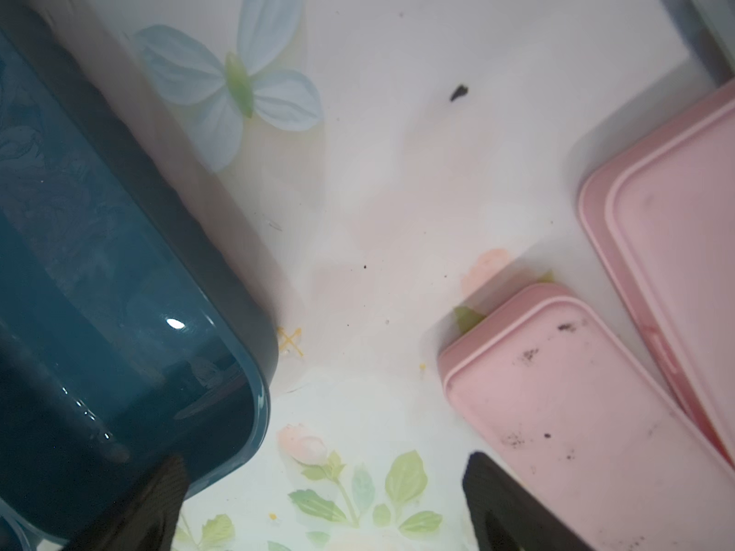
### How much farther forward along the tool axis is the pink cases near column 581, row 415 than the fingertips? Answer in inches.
Close to 2.6 in.

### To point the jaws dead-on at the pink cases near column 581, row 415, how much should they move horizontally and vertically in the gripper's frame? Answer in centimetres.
Go 14.6 cm to the right and 5.1 cm down.

